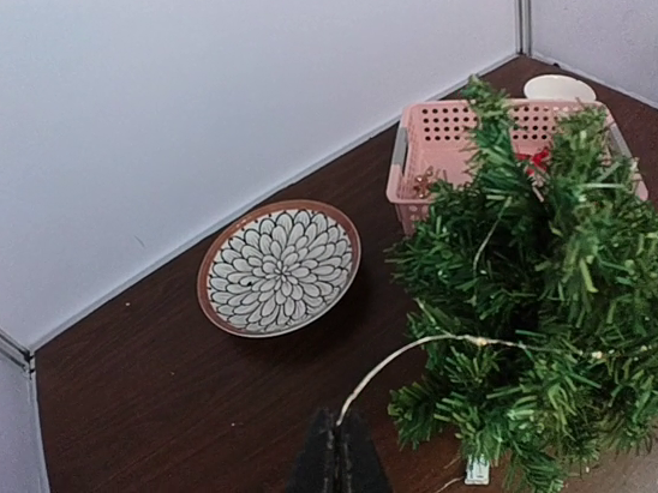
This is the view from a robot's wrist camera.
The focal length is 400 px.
Suppose the lens faces north horizontally: is the basket at pixel x=431, y=139 more to the east or west of the image centre? -> East.
Would rotating the camera to the right push the basket at pixel x=431, y=139 further from the centre of view? -> No.
